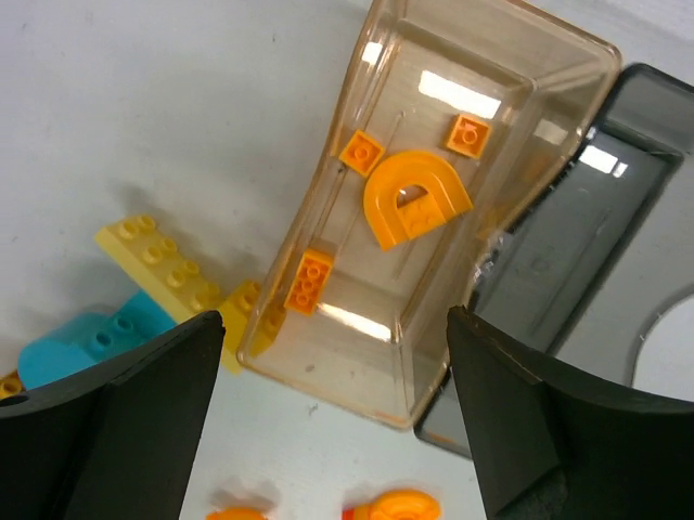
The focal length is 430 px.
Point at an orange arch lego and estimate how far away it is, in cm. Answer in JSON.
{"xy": [408, 168], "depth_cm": 19.9}
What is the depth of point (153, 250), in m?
0.210
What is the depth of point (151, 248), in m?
0.209
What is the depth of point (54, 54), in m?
0.205
